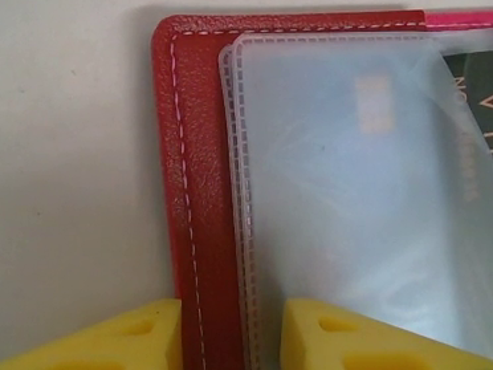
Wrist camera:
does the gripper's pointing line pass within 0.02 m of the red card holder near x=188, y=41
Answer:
No.
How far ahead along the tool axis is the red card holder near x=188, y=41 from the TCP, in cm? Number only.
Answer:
2.3
